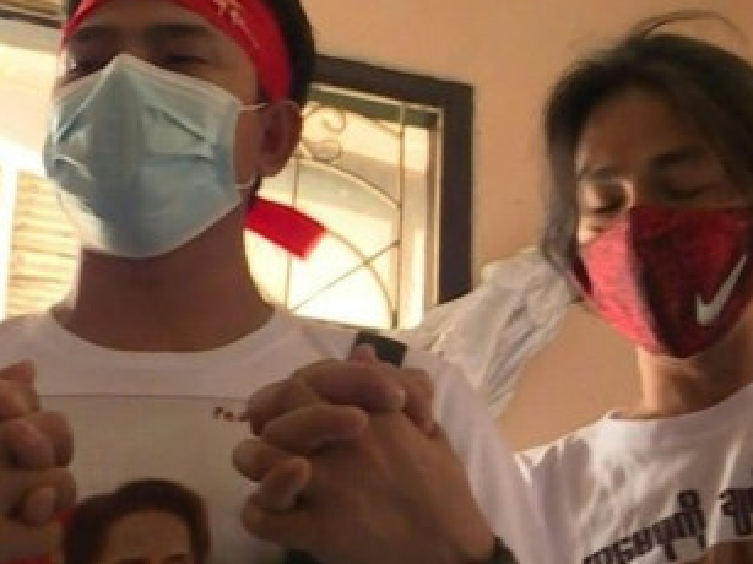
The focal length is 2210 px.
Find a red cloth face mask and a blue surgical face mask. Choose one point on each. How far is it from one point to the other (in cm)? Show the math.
Red cloth face mask: at (675, 273), depth ≈ 159.0 cm
Blue surgical face mask: at (143, 158), depth ≈ 145.3 cm
Offset across the image ≈ 37.2 cm
Depth offset = 159.0 - 145.3 = 13.7 cm
Total distance = √(offset across the image² + depth offset²) = √(37.2² + 13.7²) = 39.6 cm
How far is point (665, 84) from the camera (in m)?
1.71
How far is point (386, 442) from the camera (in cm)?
121.4
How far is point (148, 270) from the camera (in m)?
1.46
